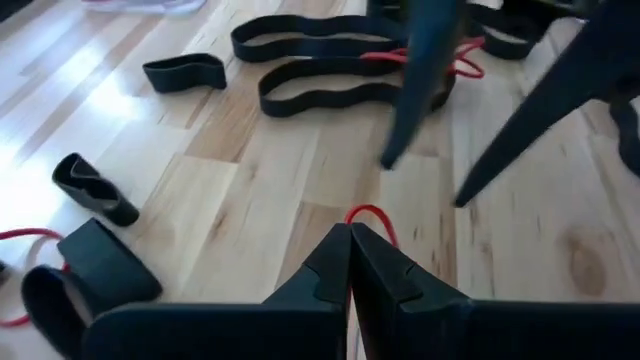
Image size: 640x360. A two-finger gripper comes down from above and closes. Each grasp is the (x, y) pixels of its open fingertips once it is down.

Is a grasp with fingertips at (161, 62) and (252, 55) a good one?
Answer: No

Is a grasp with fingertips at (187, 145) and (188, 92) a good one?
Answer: No

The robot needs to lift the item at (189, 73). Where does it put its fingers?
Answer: [[130, 95], [243, 65]]

